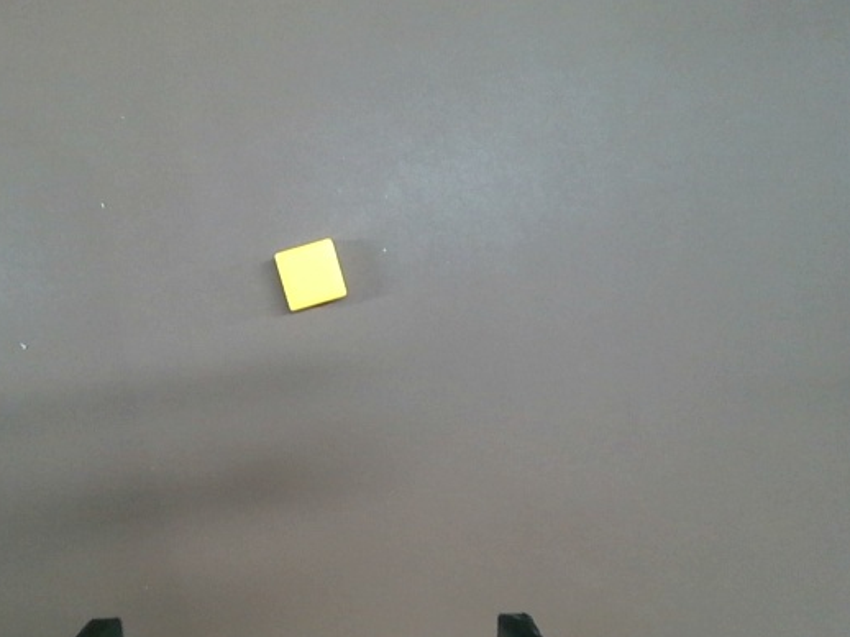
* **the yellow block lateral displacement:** left: 0.9in
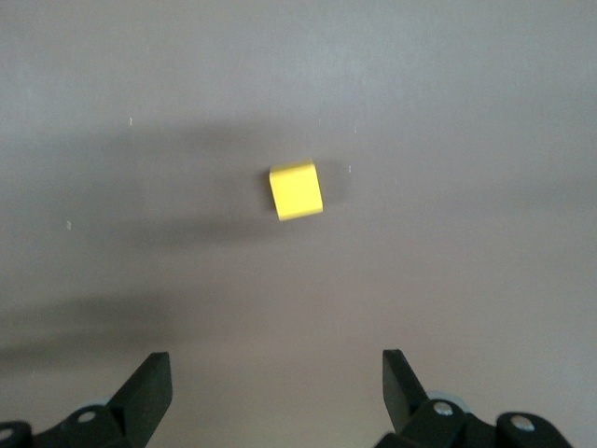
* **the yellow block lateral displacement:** right: 0.3in
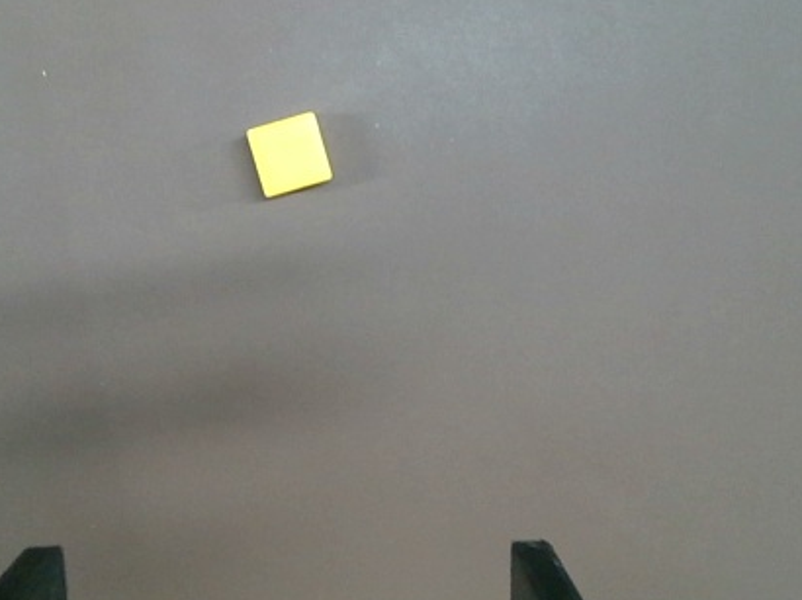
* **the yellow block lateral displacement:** left: 0.9in
